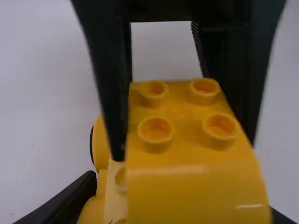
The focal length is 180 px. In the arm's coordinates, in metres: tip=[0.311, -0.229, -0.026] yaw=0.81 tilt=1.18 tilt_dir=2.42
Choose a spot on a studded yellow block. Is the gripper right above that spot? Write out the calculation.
Studded yellow block: pixel (187, 122)
Going straight down, the gripper lands at: (154, 179)
Offset right in the picture ~ 0.015 m
Offset up in the picture ~ -0.003 m
Picture right, in the arm's axes = (cos(yaw), sin(yaw)) = (cos(0.81), sin(0.81)) = (0.689, 0.724)
Picture up, in the arm's axes = (-sin(yaw), cos(yaw)) = (-0.724, 0.689)
Move = offset right * picture right + offset up * picture up = 0.015 * (0.689, 0.724) + (-0.003) * (-0.724, 0.689) = (0.013, 0.009) m
Goal = tip + move = (0.311, -0.229) + (0.013, 0.009) = (0.324, -0.220) m
Length of the move = sqrt(0.013**2 + 0.009**2) = 0.016 m
Lined up (within 0.02 m)? 0.016 < 0.02, so yes
